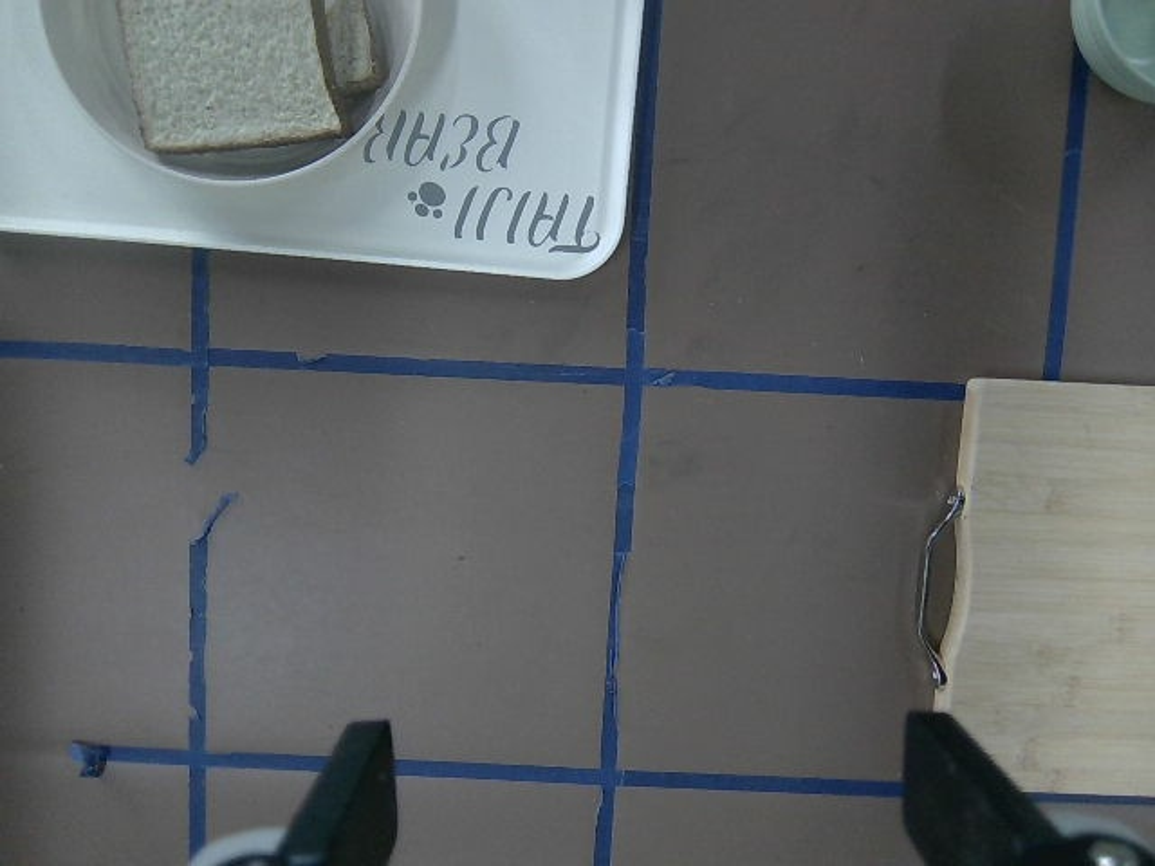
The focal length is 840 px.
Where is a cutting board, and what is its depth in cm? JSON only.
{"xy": [1049, 644], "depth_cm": 47.6}
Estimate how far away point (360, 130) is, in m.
0.450
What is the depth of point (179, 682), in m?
0.488
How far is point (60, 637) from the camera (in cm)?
48.5
